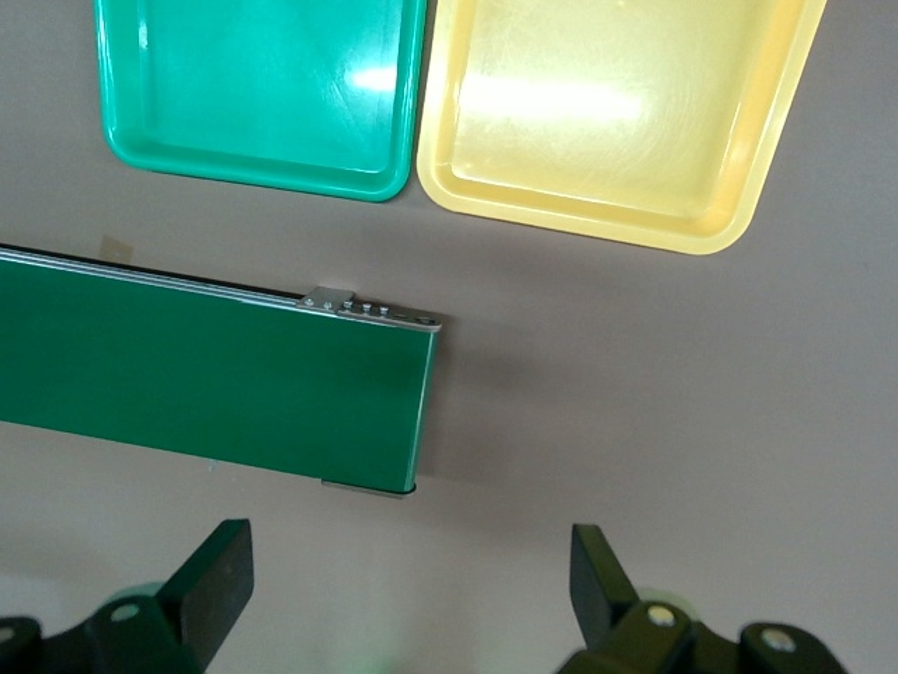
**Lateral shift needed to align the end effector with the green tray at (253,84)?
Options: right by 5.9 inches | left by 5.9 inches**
left by 5.9 inches

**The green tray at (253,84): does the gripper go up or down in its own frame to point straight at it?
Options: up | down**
up

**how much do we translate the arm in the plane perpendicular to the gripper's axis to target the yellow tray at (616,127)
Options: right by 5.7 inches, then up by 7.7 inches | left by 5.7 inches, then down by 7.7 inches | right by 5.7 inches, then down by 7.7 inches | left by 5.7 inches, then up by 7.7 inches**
right by 5.7 inches, then up by 7.7 inches

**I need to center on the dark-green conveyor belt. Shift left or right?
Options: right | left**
left

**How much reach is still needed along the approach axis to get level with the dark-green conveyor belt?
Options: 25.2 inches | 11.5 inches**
11.5 inches

